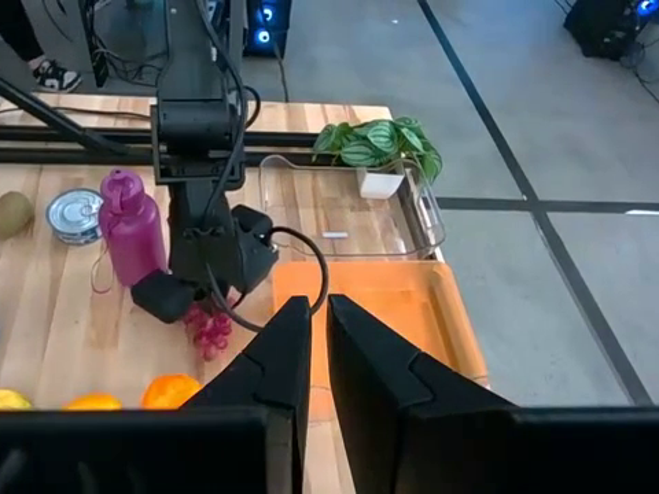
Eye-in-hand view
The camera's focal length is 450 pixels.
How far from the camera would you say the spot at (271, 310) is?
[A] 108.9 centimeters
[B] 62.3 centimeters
[B]

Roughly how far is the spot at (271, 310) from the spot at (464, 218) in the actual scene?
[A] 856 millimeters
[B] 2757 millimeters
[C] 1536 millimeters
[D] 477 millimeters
[C]

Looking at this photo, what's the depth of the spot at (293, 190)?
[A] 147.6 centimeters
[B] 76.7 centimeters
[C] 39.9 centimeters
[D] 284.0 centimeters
[B]

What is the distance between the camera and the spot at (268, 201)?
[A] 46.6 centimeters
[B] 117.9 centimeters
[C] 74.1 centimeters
[C]

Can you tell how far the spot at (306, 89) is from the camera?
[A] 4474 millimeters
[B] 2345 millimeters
[B]

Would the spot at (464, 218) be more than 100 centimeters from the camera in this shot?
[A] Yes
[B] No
[A]

